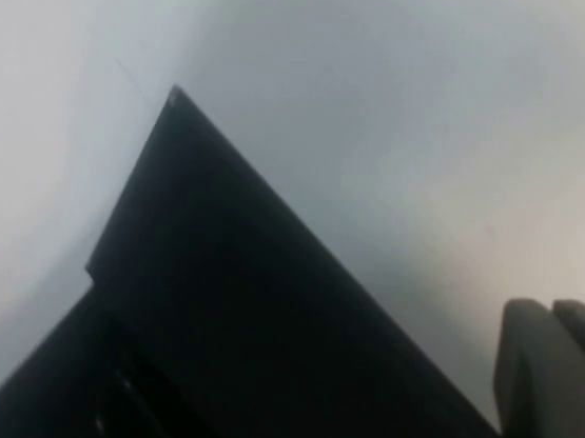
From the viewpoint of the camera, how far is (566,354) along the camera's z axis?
94 mm

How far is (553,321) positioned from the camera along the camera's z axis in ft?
0.349

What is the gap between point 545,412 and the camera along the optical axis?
79 millimetres

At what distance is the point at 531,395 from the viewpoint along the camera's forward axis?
0.084 metres

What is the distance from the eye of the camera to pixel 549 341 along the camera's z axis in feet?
0.323

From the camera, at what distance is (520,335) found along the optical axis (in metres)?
0.103
